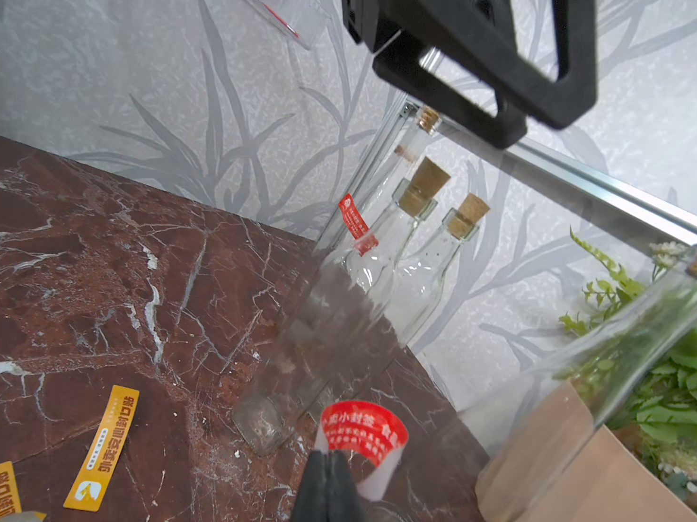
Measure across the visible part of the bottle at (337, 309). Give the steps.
True size ≈ 27.7 cm
Edges: (250, 445), (433, 162)
Size in pixels = √((433 - 250)² + (445 - 162)²) = 337 px
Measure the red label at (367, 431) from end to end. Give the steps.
True size ≈ 2.9 cm
Edges: (322, 415), (403, 445)
Size in pixels = √((403 - 322)² + (445 - 415)²) = 86 px
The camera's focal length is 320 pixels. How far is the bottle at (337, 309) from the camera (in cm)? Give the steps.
Depth = focal length × true size / size in pixels = 320 × 27.7 / 337 = 26.3 cm
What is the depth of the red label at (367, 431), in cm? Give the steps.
Depth = focal length × true size / size in pixels = 320 × 2.9 / 86 = 10.8 cm
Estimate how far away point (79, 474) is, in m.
0.219
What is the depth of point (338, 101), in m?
0.709
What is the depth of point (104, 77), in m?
0.517
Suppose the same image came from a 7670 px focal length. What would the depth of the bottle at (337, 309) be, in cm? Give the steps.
Depth = focal length × true size / size in pixels = 7670 × 27.7 / 337 = 630.4 cm
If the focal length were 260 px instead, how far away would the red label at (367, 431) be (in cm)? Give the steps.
Depth = focal length × true size / size in pixels = 260 × 2.9 / 86 = 8.8 cm
